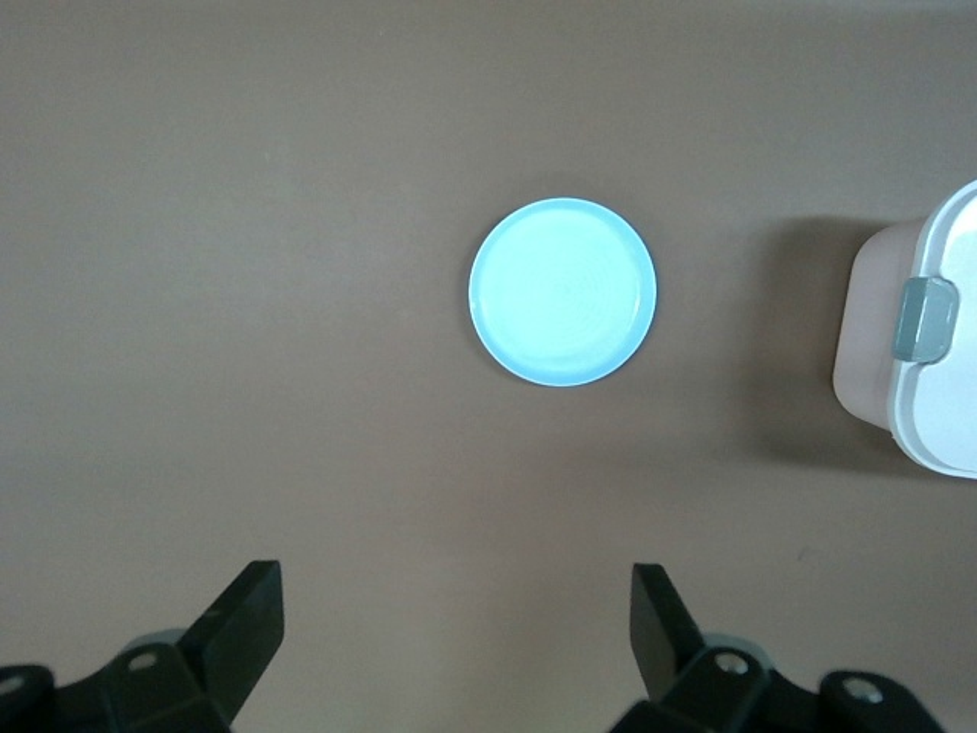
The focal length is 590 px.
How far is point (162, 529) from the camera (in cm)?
63.9
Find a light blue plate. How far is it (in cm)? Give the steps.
Location: (562, 292)
Edge pixels: (554, 198), (571, 385)
Size in the image = √((571 − 554)² + (385 − 198)²) = 188 px
Actual size ≈ 18.7 cm
Distance from the camera = focal length × actual size ÷ size in the image = 590 × 18.7 ÷ 188 = 58.7 cm
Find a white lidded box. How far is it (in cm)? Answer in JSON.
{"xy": [931, 351], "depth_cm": 45.2}
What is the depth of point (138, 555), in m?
0.643
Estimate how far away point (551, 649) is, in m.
0.651
